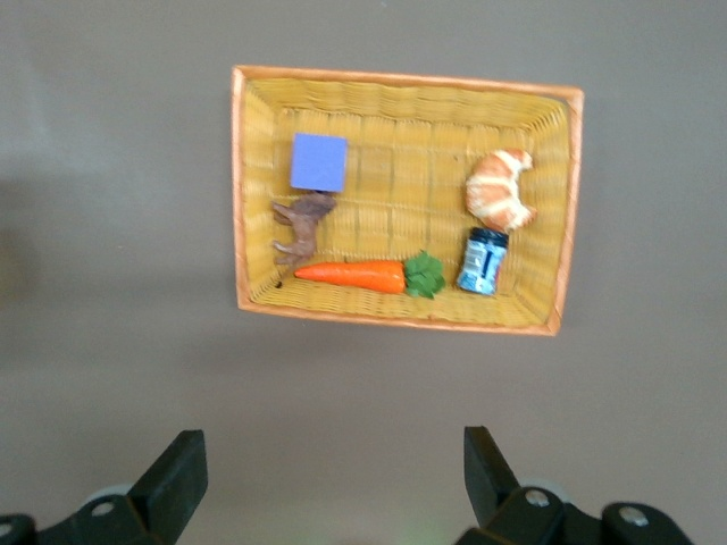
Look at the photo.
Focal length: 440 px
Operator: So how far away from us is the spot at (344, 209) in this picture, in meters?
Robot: 0.571 meters
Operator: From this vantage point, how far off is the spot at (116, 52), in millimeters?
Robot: 549 millimeters
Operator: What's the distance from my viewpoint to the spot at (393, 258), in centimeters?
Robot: 57.7 centimeters
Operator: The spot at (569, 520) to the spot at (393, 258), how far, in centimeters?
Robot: 48.4 centimeters
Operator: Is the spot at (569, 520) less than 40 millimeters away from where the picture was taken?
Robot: No
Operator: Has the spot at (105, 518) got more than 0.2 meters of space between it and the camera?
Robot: No
